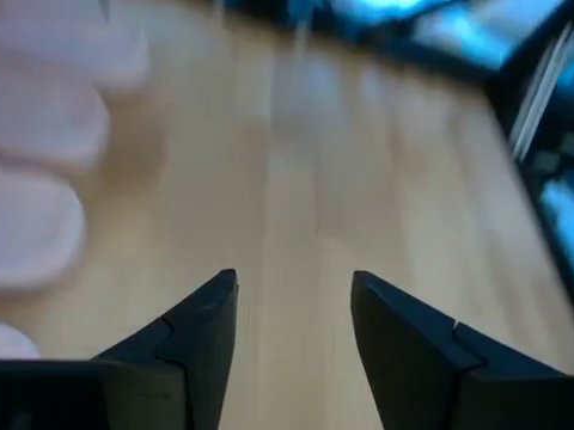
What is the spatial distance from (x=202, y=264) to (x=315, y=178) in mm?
133

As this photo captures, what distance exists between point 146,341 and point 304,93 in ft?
1.222

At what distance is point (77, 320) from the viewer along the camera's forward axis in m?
0.206

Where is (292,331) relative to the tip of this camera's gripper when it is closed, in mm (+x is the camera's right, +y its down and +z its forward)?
(2, 55, 142)

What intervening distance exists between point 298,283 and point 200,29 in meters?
0.298

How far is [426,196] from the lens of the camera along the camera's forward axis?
1.243 feet

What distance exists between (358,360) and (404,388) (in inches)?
7.82

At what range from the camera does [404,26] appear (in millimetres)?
503

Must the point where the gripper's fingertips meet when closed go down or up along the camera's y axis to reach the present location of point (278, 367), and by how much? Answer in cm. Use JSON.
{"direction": "down", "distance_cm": 7.3}

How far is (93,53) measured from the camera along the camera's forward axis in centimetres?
30.9

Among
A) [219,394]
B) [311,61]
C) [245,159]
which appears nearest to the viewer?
[219,394]

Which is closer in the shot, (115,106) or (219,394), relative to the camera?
(219,394)

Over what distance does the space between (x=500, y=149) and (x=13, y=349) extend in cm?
51.2

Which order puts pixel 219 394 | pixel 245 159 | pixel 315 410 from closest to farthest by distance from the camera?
pixel 219 394
pixel 315 410
pixel 245 159

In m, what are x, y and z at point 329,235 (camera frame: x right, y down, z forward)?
(0.032, 0.016, 0.306)

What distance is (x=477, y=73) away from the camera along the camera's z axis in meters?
0.553

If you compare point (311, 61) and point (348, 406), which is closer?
point (348, 406)

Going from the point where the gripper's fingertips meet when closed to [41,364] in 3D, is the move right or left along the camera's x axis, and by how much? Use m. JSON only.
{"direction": "left", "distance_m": 0.024}

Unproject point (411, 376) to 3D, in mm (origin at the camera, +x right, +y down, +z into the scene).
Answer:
(22, 28, 69)

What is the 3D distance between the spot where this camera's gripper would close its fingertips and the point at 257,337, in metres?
0.144

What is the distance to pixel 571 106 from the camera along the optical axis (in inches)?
21.65

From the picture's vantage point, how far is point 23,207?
0.699 ft

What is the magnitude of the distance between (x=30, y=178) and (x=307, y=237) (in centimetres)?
19.2

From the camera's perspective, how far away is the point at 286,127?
14.27 inches

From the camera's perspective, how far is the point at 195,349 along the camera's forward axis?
0.062 meters

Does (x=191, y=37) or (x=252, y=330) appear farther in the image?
(x=191, y=37)

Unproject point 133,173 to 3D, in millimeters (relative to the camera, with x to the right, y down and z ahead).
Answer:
(-112, -30, 272)
